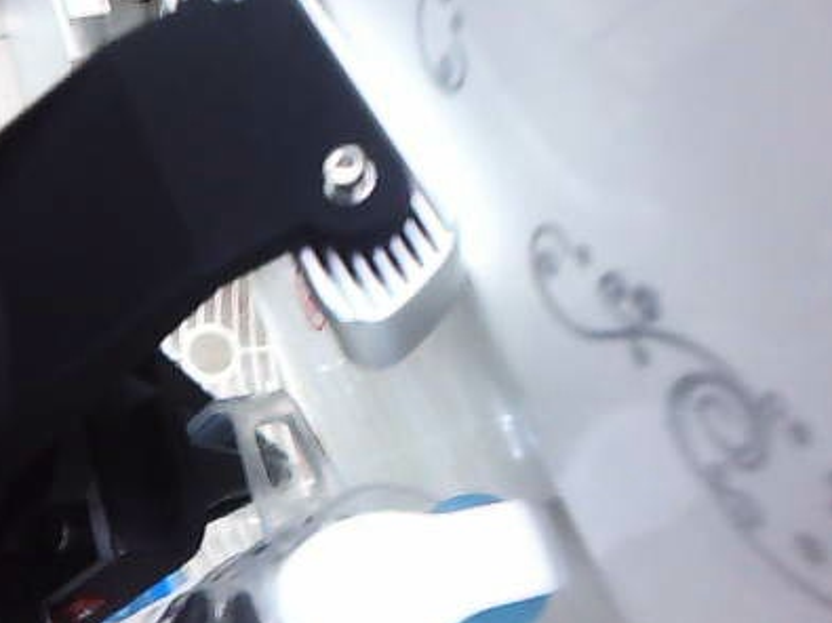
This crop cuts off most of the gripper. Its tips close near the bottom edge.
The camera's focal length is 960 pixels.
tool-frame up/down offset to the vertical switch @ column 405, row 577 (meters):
down by 0.039
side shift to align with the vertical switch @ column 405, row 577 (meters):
right by 0.024
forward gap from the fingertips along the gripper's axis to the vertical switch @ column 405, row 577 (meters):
0.034
